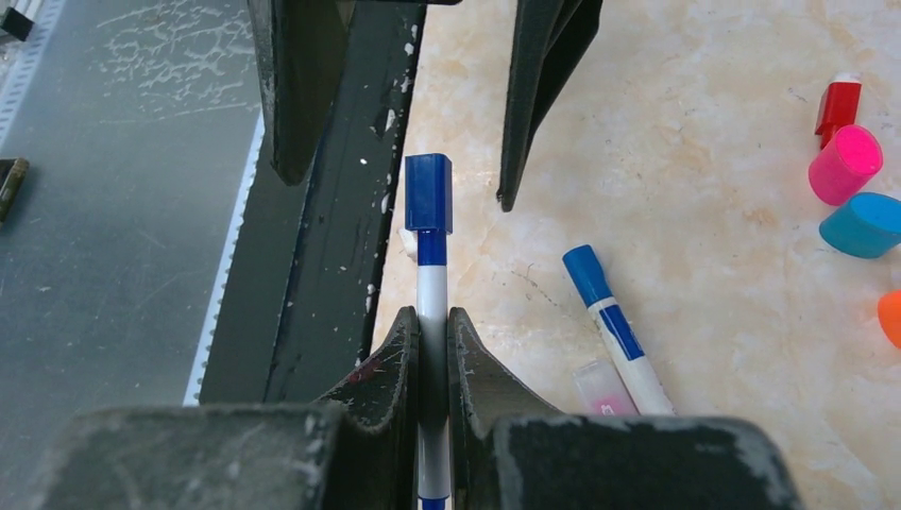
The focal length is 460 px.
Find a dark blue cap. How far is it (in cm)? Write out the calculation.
Location: (580, 259)
Edges: (575, 248), (598, 300)
Span in the image = sqrt((598 - 575)^2 + (300 - 248)^2) = 57 px
True span ≈ 3.0 cm
Distance = focal length * true span / span in the image = 460 * 3.0 / 57 = 24.2 cm
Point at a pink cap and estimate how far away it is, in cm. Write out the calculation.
Location: (846, 165)
Edges: (825, 146), (864, 184)
Span in the image = sqrt((864 - 825)^2 + (184 - 146)^2) = 54 px
True span ≈ 2.3 cm
Distance = focal length * true span / span in the image = 460 * 2.3 / 54 = 19.6 cm
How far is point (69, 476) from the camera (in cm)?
3.2
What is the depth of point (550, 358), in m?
0.243
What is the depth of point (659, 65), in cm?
27.3
